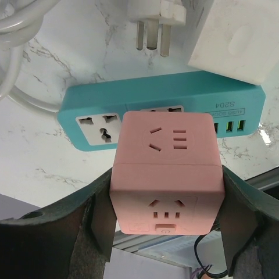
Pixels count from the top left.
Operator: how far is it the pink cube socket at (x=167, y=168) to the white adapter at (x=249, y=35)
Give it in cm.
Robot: approximately 9.0 cm
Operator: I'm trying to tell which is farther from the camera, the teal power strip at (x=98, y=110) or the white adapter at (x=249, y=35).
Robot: the teal power strip
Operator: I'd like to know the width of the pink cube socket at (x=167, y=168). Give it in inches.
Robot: approximately 2.2 in
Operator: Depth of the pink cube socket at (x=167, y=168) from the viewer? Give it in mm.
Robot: approximately 118 mm
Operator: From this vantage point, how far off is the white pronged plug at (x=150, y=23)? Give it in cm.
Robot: approximately 12.6 cm
